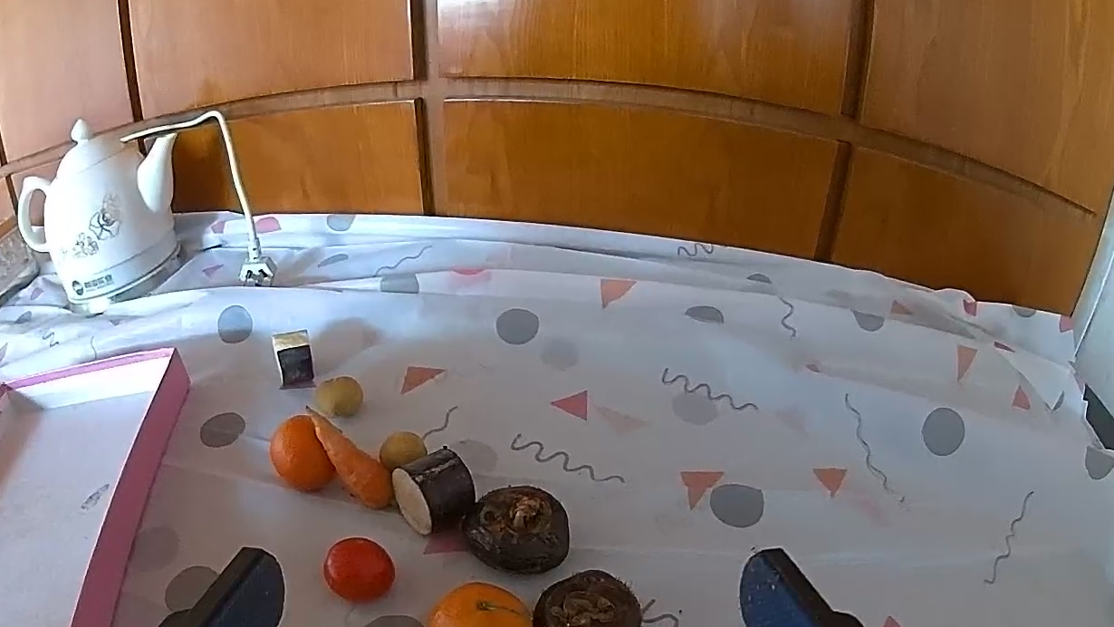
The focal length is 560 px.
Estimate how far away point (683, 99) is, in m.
0.42
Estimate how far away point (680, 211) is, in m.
0.48
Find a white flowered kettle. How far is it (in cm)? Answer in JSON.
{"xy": [107, 234], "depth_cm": 42.8}
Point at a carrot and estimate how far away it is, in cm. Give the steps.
Pixel: (364, 475)
Edge pixels: (314, 427), (391, 503)
Size in pixels = sqrt((391 - 314)^2 + (503 - 427)^2) = 108 px
Physical size: about 5.4 cm
Depth = focal length * physical size / size in pixels = 560 * 5.4 / 108 = 28.0 cm
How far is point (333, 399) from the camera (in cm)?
32.3
